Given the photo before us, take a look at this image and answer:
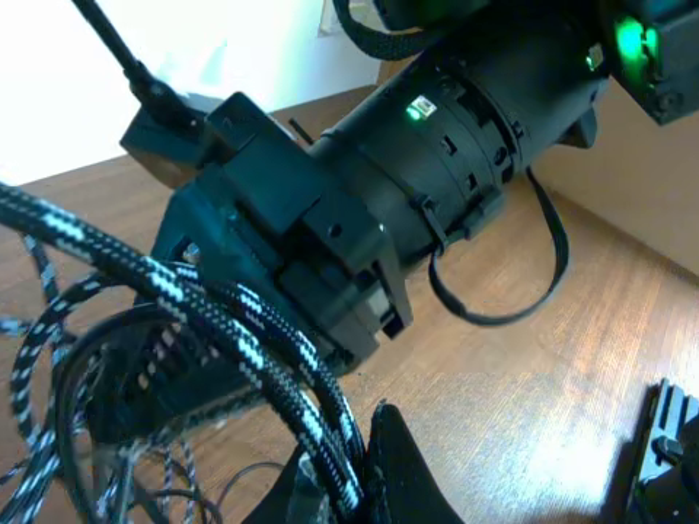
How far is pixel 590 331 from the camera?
2.137ft

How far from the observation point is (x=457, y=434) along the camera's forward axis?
0.48 meters

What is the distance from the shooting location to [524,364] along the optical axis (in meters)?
0.57

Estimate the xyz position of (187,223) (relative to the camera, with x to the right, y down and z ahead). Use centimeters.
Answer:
(-4.7, -1.1, 13.8)

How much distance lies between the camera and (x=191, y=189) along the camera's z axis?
0.457 ft

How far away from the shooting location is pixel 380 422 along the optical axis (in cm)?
8.3

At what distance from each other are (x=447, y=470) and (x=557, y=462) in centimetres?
12.9

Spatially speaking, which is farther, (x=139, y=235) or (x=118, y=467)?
(x=139, y=235)

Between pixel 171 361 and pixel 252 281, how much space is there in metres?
0.04

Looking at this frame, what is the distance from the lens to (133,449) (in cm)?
14.3

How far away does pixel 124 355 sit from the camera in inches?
5.68

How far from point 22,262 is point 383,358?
39.8 cm

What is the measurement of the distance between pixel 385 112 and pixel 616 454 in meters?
0.53

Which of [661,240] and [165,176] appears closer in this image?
[165,176]

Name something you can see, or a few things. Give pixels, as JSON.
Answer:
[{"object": "speckled cable", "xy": [120, 255]}]

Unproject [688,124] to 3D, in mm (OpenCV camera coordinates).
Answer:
(554, -225, 745)

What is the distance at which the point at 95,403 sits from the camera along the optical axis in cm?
14.6

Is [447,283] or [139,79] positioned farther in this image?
[447,283]
